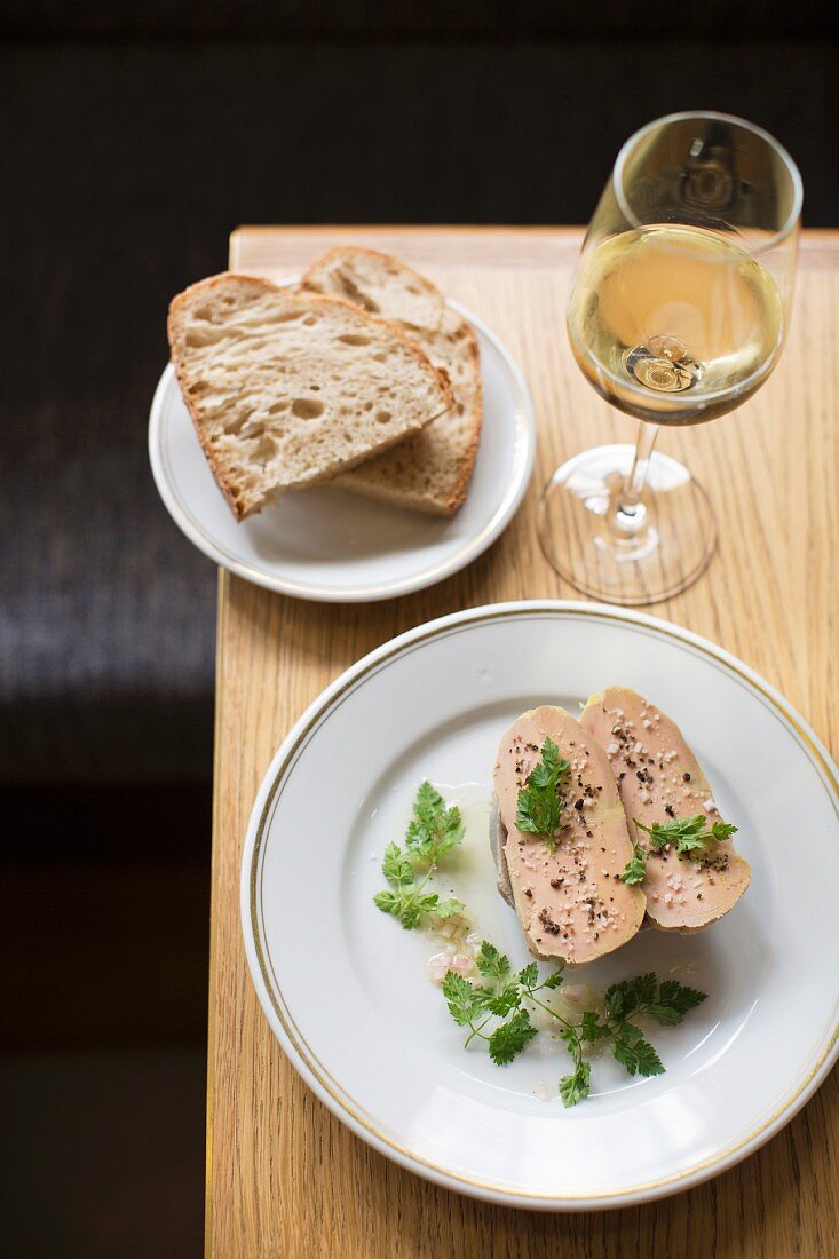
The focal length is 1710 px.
Operator: Which has the larger depth value, the crusty bread slice at <292, 385> or the glass of white wine at <672, 340>?
a. the glass of white wine b. the crusty bread slice
Robot: b
Operator: Which has the larger depth value, point <532, 339> or point <647, 334>?
a. point <647, 334> b. point <532, 339>
Robot: b
Operator: How far does the camera sit from the white plate with bread at <338, 430>?
a. 73 cm b. 51 cm c. 35 cm
Robot: a
